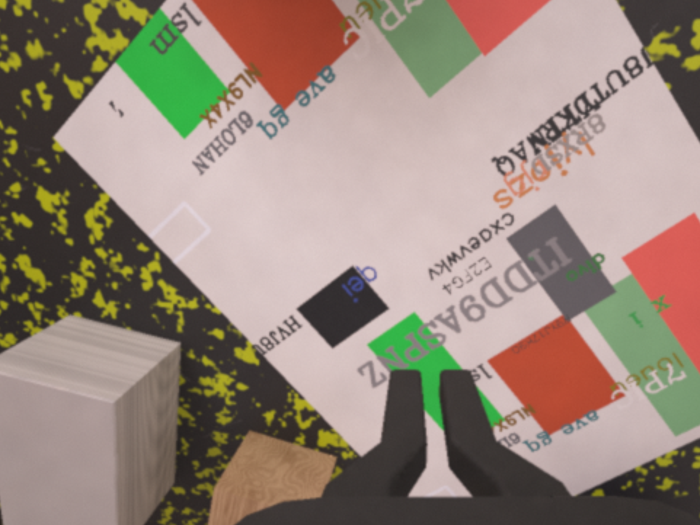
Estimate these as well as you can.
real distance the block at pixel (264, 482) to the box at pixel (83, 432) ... 0.082 m
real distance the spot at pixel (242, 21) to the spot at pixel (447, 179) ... 0.101 m
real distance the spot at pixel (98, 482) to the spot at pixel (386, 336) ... 0.146 m
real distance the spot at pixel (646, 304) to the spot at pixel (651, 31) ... 0.108 m
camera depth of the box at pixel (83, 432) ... 0.209 m
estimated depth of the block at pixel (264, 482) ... 0.229 m
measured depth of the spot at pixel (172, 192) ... 0.223 m
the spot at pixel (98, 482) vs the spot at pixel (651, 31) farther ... the spot at pixel (98, 482)
